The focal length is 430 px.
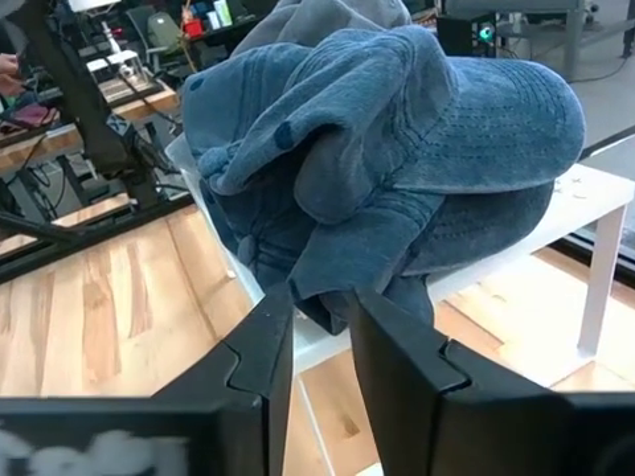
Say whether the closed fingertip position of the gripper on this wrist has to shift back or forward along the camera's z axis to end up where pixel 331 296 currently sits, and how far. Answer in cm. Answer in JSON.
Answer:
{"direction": "forward", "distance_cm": 5.4}

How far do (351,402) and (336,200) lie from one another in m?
0.259

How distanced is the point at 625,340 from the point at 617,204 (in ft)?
0.511

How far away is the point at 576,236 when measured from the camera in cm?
45.3

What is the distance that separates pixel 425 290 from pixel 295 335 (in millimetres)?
67

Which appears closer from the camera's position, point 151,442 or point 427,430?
point 151,442

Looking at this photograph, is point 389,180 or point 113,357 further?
point 113,357

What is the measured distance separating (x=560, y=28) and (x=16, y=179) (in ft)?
12.250

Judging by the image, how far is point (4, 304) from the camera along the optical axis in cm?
60.5

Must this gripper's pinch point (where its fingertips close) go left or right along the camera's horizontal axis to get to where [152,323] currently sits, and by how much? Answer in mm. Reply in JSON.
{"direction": "left", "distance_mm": 199}

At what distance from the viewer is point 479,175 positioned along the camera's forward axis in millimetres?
189

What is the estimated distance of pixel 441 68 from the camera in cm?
18.4

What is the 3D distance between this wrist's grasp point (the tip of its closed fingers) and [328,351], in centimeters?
10.8

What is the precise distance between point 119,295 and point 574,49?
11.866 feet

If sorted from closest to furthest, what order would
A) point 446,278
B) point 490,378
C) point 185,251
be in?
point 490,378
point 446,278
point 185,251

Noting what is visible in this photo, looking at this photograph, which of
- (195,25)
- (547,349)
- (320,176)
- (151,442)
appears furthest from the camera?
(195,25)

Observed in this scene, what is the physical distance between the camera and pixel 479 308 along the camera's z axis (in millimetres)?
418

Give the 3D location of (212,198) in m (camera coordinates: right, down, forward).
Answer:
(-0.070, -0.026, 0.281)

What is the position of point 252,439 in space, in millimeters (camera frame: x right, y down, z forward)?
(-7, 23, 48)

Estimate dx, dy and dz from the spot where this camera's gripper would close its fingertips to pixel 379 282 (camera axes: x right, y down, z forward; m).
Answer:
(0.018, -0.003, 0.043)

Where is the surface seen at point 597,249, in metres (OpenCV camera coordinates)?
(0.189, 0.008, 0.303)

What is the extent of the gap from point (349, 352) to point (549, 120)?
0.860 feet

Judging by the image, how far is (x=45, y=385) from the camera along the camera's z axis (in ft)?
1.464

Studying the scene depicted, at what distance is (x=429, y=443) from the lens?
0.210 ft

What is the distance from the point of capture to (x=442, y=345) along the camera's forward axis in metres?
0.074

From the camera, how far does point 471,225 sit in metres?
0.211
